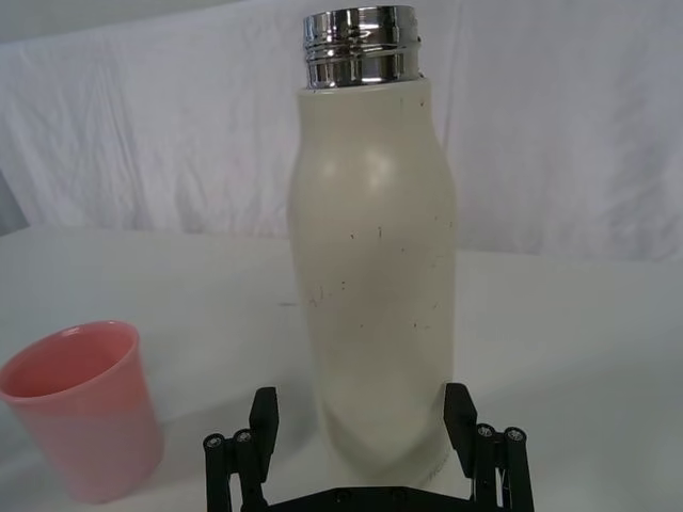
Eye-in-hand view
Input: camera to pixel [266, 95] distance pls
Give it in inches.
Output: 22.8 in.
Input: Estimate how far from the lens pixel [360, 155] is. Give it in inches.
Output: 5.3 in.
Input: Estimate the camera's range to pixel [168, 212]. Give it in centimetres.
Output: 72.3 cm.
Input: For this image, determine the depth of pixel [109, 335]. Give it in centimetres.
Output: 25.0 cm.
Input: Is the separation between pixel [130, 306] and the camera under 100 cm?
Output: Yes.
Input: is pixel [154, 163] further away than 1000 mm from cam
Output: No.
